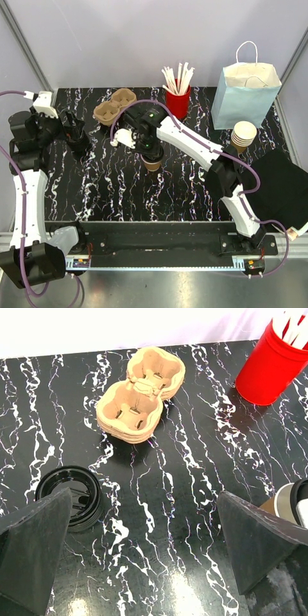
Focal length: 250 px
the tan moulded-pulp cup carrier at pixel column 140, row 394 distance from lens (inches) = 18.1
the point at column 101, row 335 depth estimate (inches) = 21.6
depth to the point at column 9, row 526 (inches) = 3.3
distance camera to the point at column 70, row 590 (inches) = 14.5
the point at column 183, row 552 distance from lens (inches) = 16.3
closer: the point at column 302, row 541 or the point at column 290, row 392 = point at column 302, row 541
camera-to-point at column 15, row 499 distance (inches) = 16.2
